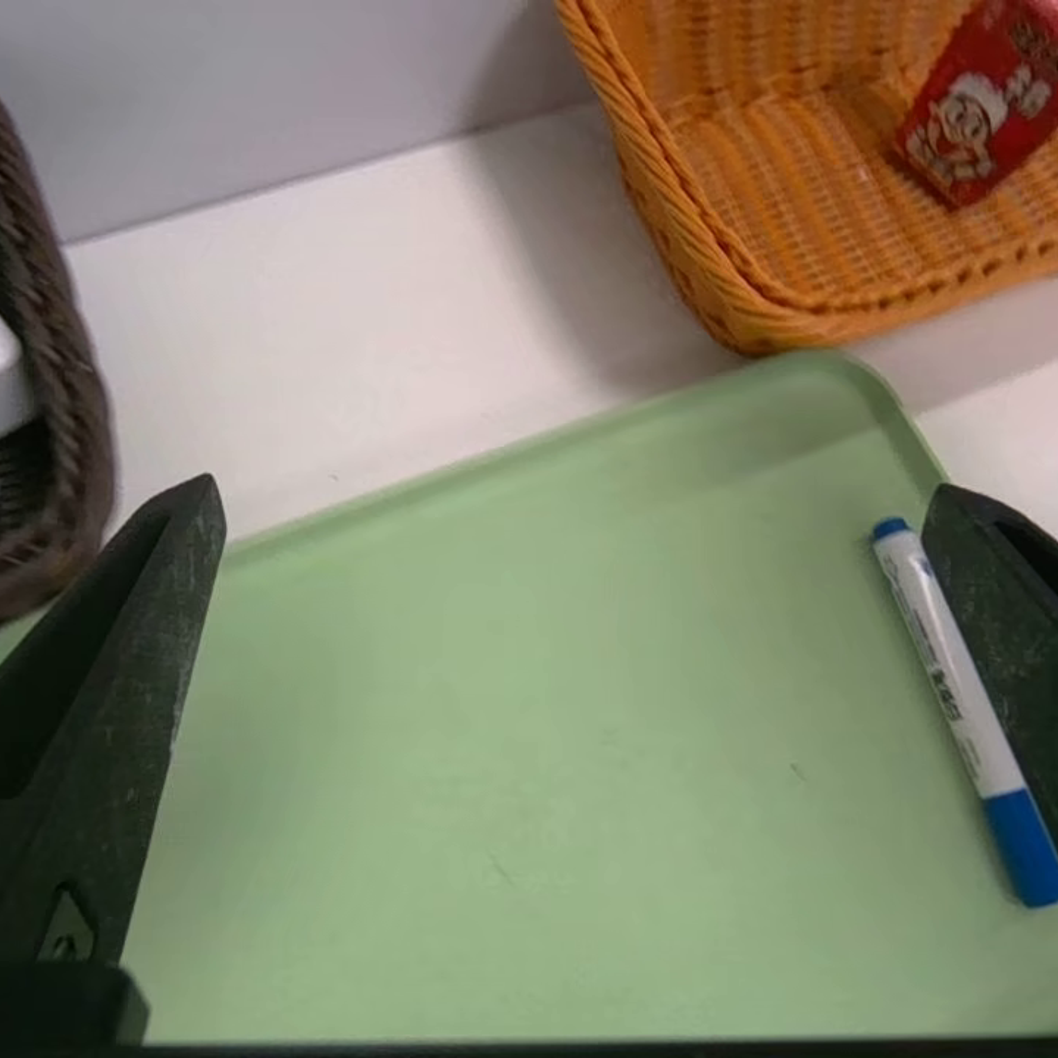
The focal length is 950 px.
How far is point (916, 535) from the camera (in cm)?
36.1
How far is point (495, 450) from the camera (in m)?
0.377
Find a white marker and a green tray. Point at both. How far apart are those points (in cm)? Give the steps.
White marker: at (1036, 876), depth ≈ 31.9 cm
Green tray: at (572, 805), depth ≈ 33.2 cm
Difference in the image plane ≈ 15.8 cm
Depth difference = 33.2 − 31.9 = 1.3 cm
Total distance = √(difference in the image plane² + depth difference²) = √(15.8² + 1.3²) = 15.9 cm
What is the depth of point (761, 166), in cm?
44.1
